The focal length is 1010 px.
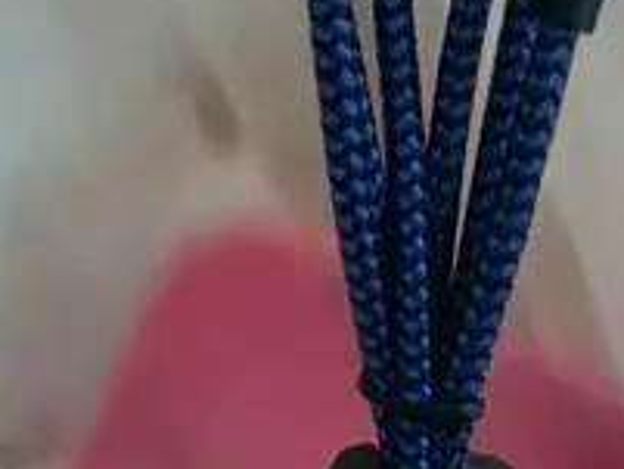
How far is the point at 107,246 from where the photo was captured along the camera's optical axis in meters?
0.237

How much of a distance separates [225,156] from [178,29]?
0.030 meters

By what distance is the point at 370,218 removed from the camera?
0.295 feet

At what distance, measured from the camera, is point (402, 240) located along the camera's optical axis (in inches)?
3.55

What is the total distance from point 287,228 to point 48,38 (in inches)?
2.68

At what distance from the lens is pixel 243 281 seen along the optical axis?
24.2 cm

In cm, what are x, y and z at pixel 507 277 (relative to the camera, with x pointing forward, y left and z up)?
(9.0, -1.8, -0.4)

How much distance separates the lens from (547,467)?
0.841 feet

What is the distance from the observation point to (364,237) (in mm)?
90

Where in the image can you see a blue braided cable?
[408, 128]

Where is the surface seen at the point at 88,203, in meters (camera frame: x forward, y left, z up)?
(0.235, 0.051, 0.007)

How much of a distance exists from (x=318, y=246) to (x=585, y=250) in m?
0.067

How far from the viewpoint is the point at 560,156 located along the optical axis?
0.247 meters

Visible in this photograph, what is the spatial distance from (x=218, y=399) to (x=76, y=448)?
0.119ft

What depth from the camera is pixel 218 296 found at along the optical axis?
241 mm
